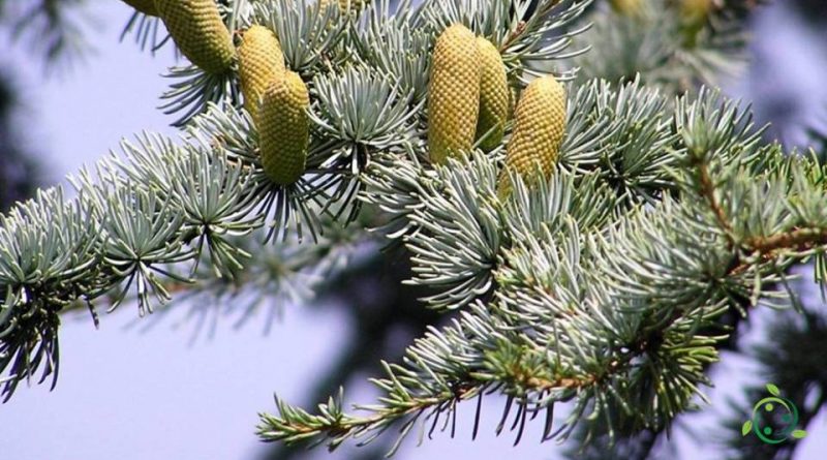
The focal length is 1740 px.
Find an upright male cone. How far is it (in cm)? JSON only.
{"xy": [453, 93], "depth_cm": 55.9}
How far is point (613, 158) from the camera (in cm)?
58.4
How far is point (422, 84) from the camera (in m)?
0.583
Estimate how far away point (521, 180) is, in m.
0.541
